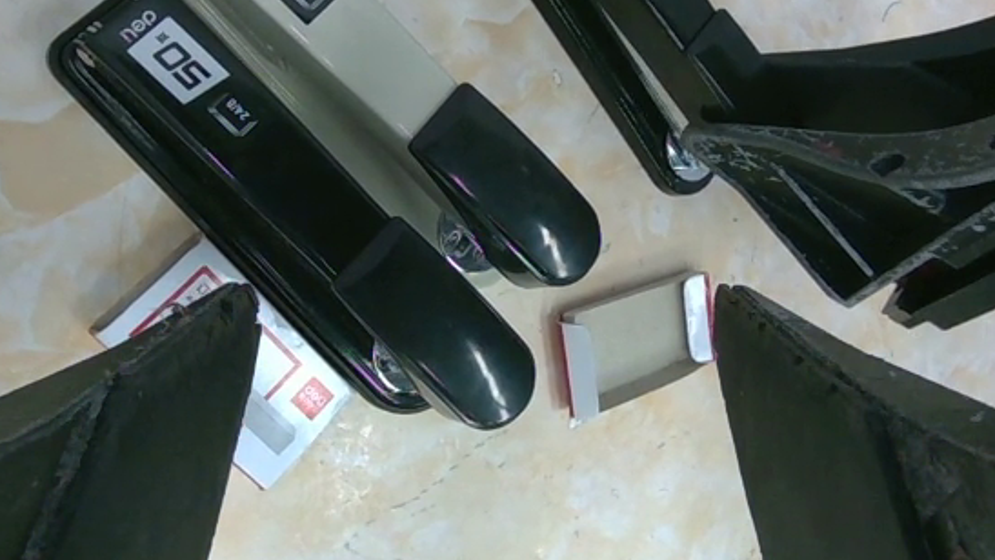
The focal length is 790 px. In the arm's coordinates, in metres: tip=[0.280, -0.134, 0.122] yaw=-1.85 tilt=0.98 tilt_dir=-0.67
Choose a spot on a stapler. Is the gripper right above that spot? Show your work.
Stapler: at (404, 326)
Where the gripper would land: (377, 282)
Error right in the picture ≈ 0.007 m
Error up in the picture ≈ -0.011 m
Picture right, in the arm's axes = (cos(yaw), sin(yaw)) = (cos(-1.85), sin(-1.85)) = (-0.276, -0.961)
Picture up, in the arm's axes = (-sin(yaw), cos(yaw)) = (0.961, -0.276)
Move = error right · picture right + error up · picture up = 0.007 · (-0.276, -0.961) + (-0.011) · (0.961, -0.276) = (-0.013, -0.004) m
Goal = tip + move = (0.280, -0.134) + (-0.013, -0.004) = (0.267, -0.138) m
Distance to move = √((-0.013)² + (-0.004)²) = 0.014 m
Lined up (within 0.02 m)? 0.014 < 0.02, so yes
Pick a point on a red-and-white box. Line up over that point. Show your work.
Red-and-white box: at (302, 393)
Where the gripper would land: (377, 282)
Error right in the picture ≈ -0.004 m
Error up in the picture ≈ -0.038 m
Picture right, in the arm's axes = (cos(yaw), sin(yaw)) = (cos(-1.85), sin(-1.85)) = (-0.276, -0.961)
Picture up, in the arm's axes = (-sin(yaw), cos(yaw)) = (0.961, -0.276)
Move = error right · picture right + error up · picture up = -0.004 · (-0.276, -0.961) + (-0.038) · (0.961, -0.276) = (-0.035, 0.014) m
Goal = tip + move = (0.280, -0.134) + (-0.035, 0.014) = (0.245, -0.120) m
Distance to move = √((-0.035)² + 0.014²) = 0.038 m
Lined up already (within 0.02 m)? 0.038 ≥ 0.02, so no
